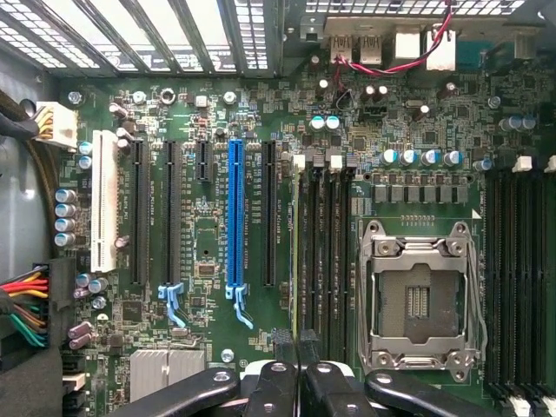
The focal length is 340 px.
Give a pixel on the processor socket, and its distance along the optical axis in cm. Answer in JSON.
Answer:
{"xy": [422, 299], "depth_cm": 21.8}

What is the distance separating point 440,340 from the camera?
0.214 meters

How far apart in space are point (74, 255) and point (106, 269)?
30 millimetres

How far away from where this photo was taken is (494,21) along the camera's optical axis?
0.188 m

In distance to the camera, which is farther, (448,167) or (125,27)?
(448,167)

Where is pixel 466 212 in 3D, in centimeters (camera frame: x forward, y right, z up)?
(22.0, 12.2, 0.0)

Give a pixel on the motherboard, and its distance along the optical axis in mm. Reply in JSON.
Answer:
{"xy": [217, 105], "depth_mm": 221}

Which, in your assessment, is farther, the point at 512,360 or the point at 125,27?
the point at 512,360

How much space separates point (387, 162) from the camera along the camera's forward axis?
0.215 metres

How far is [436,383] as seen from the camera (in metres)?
0.219

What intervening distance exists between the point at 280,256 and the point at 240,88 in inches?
4.41

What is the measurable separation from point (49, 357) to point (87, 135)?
0.134m

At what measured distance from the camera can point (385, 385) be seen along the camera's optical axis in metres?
0.088

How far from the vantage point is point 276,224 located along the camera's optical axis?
21.9 centimetres

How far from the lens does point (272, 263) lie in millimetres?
214

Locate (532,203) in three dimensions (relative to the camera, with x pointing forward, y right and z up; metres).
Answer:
(0.219, 0.166, 0.006)

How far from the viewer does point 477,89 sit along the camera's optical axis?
0.727ft

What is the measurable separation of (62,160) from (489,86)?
28.3 centimetres
